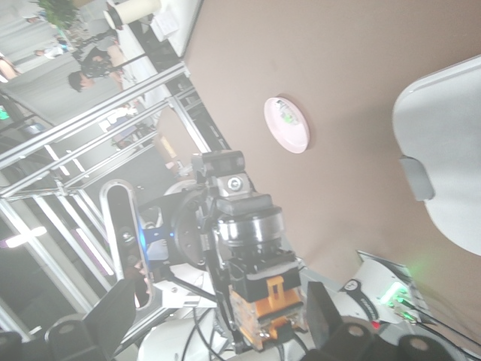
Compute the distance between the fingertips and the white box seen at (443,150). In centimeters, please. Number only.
30.2
